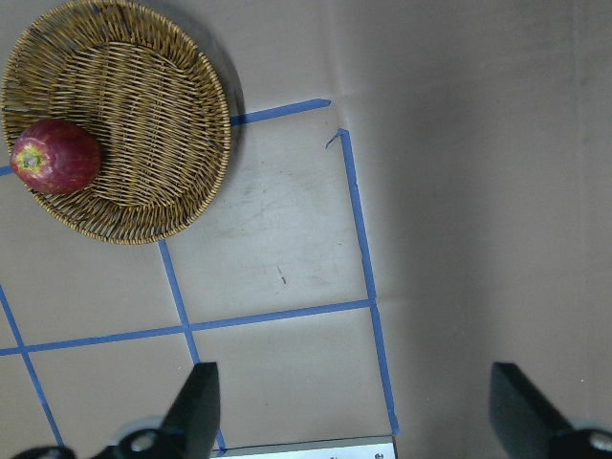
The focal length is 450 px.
**Please tell me whether the spot at 475,186 or the spot at 402,382 is farther from the camera.**
Ranking the spot at 475,186 and the spot at 402,382 by depth, the farther comes out as the spot at 402,382.

**Please tell me whether the basket at 144,115 or the spot at 506,436 is farther from the camera.**
Ranking the basket at 144,115 and the spot at 506,436 by depth, the farther comes out as the basket at 144,115.

**So how far away from us is the spot at 44,53 in this picture?**
Measured from the camera, the spot at 44,53 is 46.1 cm away.

**Checking: how far is the spot at 497,120 from my camera right now?**
In camera coordinates, the spot at 497,120 has a depth of 45.8 cm.

**Distance of the spot at 326,250 from camera < 80 cm?**
Yes.

**How far away from the viewer does the spot at 138,135 sit?**
The distance from the camera to the spot at 138,135 is 48.9 cm.

